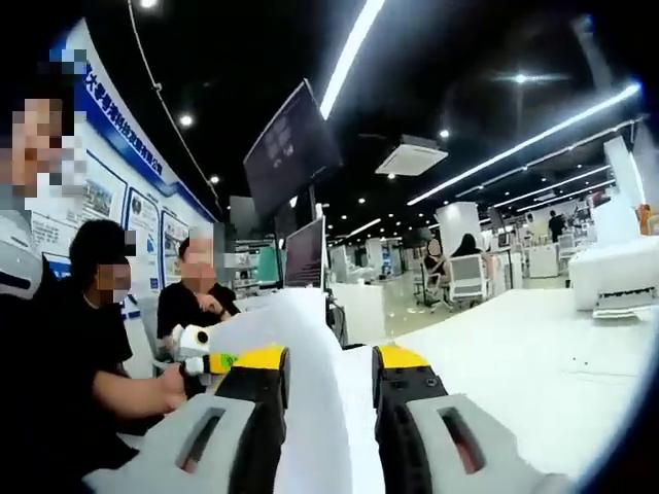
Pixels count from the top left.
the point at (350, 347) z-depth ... 69.0 in
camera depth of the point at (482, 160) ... 133.0 in
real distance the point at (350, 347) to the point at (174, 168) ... 123.3 in
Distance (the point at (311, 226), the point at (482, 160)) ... 177.6 in
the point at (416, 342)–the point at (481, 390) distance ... 11.3 in
